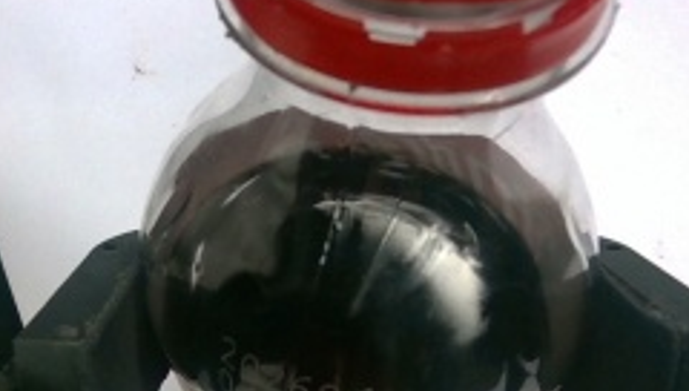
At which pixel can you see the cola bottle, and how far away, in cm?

column 366, row 320, 7cm

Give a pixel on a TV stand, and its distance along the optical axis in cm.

This image doesn't seem to have a TV stand in it.

